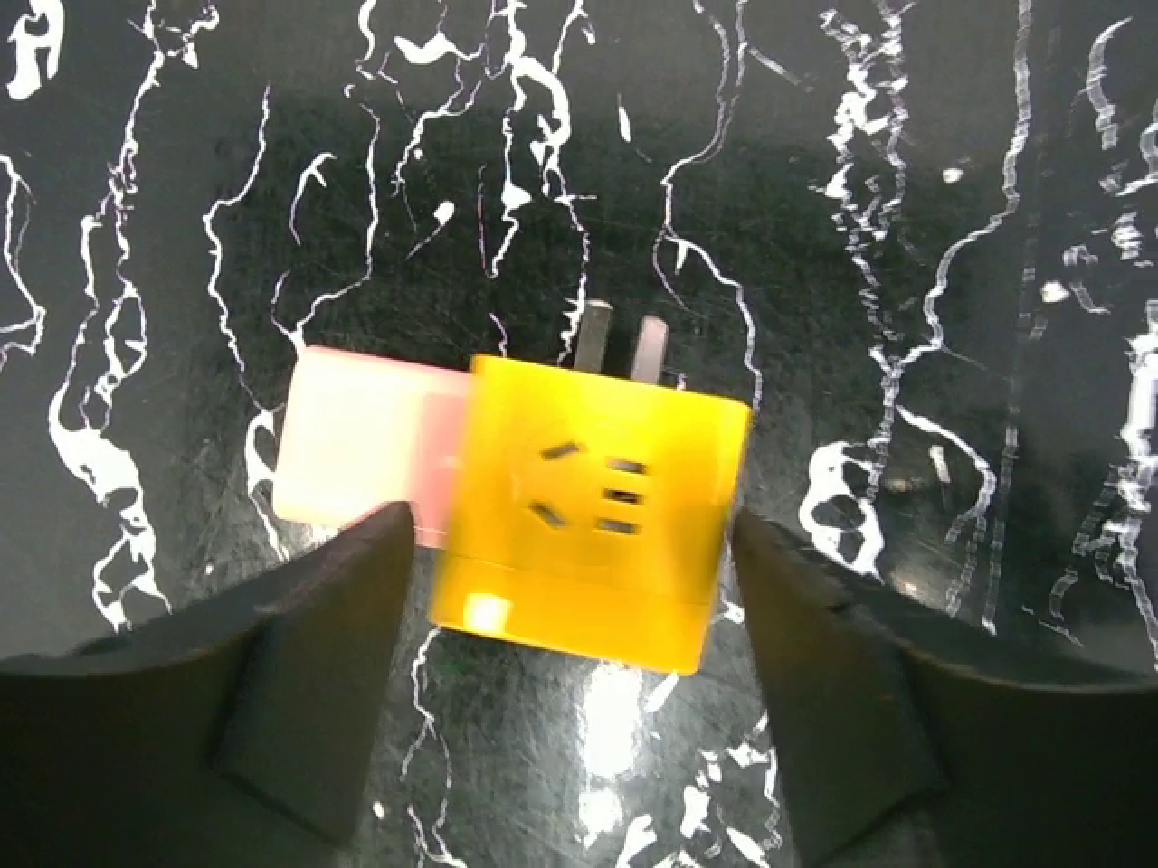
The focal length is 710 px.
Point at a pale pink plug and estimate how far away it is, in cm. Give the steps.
Location: (362, 462)
Opposite edges: (282, 430), (451, 459)
Size in pixels = √((451 − 282)² + (459 − 430)²) = 171 px
Real size ≈ 3.8 cm
Depth = focal length × real size / size in pixels = 710 × 3.8 / 171 = 15.8 cm
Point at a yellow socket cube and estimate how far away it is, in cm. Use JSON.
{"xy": [597, 516], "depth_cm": 14.9}
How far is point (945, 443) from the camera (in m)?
0.216
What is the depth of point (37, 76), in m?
0.197
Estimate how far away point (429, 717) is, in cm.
20.5
